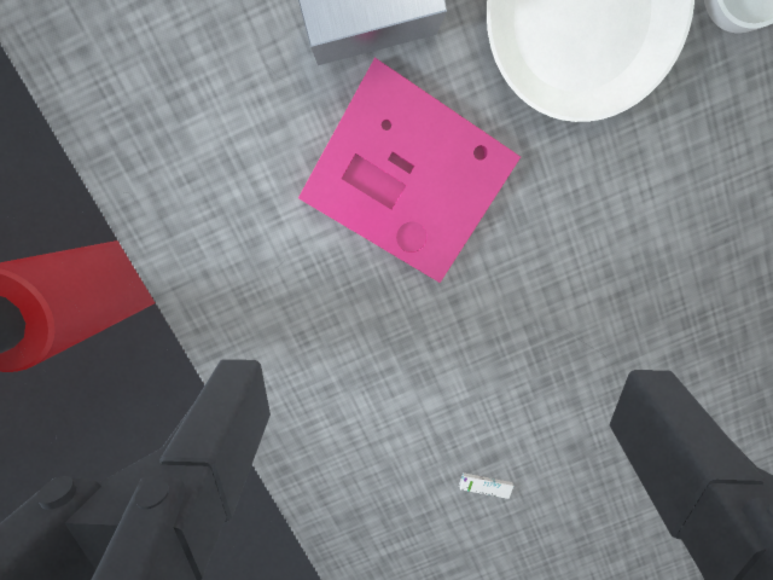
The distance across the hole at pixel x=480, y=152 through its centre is 0.01m.
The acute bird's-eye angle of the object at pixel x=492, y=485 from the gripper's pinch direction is 14 deg.
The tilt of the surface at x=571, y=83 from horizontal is 0 deg.
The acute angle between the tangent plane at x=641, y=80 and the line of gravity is 61 deg.
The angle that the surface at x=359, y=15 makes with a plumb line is 90 deg.
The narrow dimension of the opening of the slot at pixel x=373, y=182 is 0.02m.
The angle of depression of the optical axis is 76 deg.
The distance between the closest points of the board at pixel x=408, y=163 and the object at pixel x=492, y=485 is 0.20m.
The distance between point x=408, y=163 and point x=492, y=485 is 0.31m.
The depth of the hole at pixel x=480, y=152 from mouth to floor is 0.01m.
